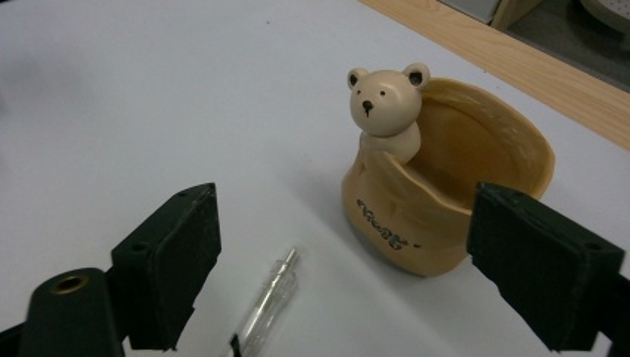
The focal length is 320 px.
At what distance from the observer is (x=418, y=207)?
131 millimetres

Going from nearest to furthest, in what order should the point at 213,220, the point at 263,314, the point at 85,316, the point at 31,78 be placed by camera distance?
the point at 85,316 → the point at 213,220 → the point at 263,314 → the point at 31,78

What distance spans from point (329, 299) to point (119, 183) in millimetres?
159

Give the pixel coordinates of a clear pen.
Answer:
(263, 313)

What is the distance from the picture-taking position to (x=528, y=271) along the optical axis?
0.07 m

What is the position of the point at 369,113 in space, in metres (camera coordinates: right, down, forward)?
(0.020, -0.024, 0.120)

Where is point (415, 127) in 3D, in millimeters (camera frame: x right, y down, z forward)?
(41, -21, 131)

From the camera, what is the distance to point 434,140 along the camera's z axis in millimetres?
179

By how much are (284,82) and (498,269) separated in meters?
0.23

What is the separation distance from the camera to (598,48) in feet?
4.13

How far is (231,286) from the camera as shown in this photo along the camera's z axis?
179 millimetres

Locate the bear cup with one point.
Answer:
[439,194]

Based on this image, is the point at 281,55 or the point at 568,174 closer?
the point at 568,174

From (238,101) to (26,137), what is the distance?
16.1cm

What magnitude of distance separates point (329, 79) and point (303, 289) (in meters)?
0.17

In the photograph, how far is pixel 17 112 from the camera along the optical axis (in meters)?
0.26

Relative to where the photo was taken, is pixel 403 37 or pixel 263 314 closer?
pixel 263 314

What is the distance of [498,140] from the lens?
0.505 feet

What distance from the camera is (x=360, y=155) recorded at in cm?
15.4
